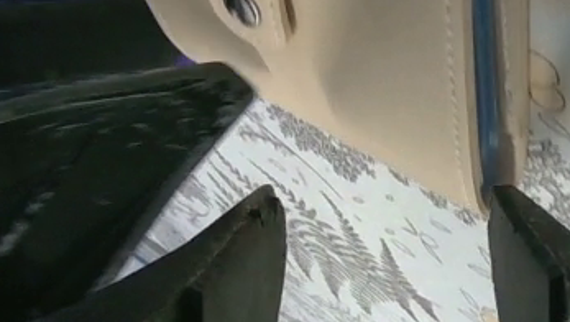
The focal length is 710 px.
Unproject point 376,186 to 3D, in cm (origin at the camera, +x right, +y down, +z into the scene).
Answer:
(3.0, 0.8, 22.7)

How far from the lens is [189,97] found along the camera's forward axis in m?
0.158

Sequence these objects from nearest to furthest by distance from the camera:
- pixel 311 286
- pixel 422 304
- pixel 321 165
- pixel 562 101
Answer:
1. pixel 562 101
2. pixel 321 165
3. pixel 422 304
4. pixel 311 286

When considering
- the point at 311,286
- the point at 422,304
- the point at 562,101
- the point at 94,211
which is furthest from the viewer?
the point at 311,286

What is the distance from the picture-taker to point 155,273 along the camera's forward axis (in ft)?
0.332

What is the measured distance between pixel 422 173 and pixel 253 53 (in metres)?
0.049

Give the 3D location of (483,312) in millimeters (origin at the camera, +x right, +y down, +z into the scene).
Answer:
(69, 52, 241)

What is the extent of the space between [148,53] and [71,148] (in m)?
0.063

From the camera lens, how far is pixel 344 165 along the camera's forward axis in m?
0.232

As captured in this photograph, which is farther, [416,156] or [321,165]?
[321,165]

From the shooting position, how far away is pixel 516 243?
112mm

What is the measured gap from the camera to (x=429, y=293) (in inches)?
10.34

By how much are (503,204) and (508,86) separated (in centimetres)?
2.3

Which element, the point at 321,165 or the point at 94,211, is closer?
the point at 94,211

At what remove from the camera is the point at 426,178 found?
0.152 meters

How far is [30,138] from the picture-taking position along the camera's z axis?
15.1cm

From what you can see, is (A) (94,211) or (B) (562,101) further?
(A) (94,211)

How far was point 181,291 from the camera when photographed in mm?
92

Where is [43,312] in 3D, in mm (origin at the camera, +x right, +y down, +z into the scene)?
(-52, 33, 168)

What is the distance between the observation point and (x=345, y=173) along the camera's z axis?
0.236 metres

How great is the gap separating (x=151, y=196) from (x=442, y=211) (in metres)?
0.086

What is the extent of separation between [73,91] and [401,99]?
6.7cm

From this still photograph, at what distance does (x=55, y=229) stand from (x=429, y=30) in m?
0.092
